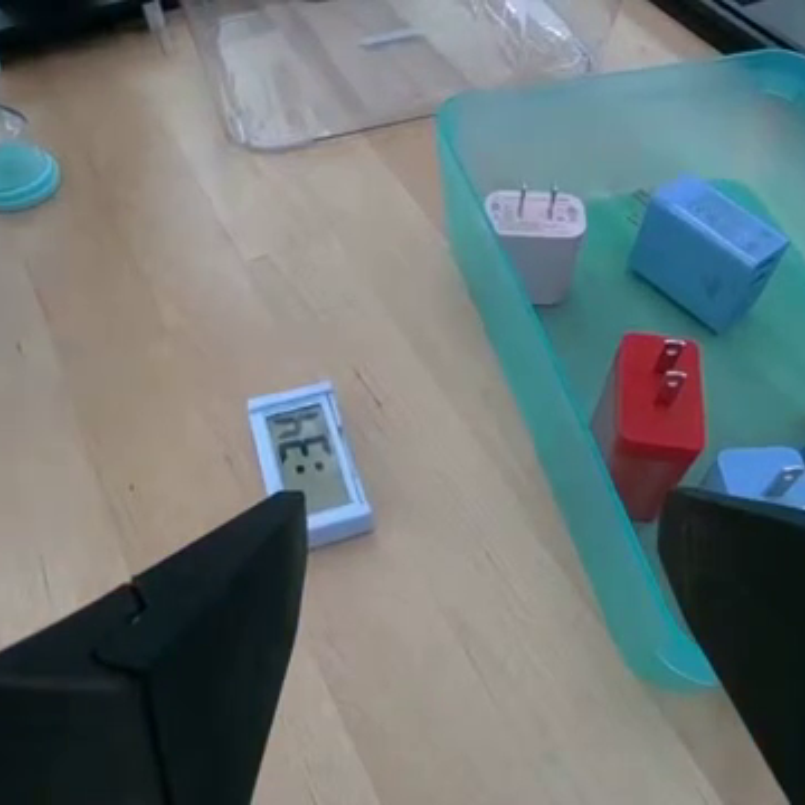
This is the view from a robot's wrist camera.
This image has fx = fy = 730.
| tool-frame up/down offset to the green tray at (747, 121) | 6 centimeters up |
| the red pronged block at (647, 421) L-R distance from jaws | 6 centimeters to the right |
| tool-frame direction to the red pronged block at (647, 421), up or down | Down |
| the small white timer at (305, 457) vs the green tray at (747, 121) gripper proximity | The small white timer |
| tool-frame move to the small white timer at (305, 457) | 6 centimeters to the left, 6 centimeters down, 16 centimeters forward |
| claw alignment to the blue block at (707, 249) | 11 centimeters to the right, then 1 centimeter up |
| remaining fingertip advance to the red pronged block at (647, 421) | 13 centimeters |
